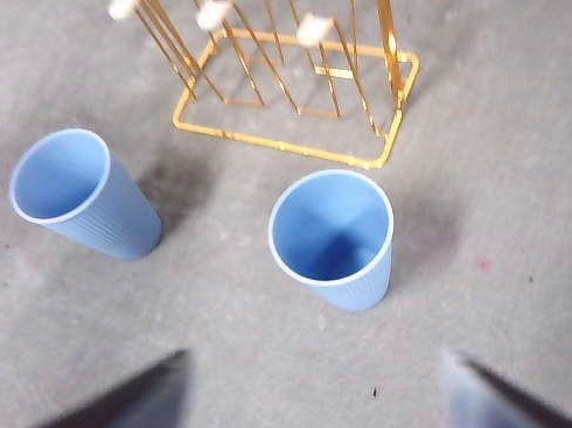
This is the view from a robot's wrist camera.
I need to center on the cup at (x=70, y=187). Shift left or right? Left.
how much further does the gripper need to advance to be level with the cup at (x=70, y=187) ~32.7 centimeters.
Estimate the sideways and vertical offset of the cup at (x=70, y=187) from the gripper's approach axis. Left 21.8 centimeters, down 3.2 centimeters.
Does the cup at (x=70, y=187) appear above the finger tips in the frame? Yes.
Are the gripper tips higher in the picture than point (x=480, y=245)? No.
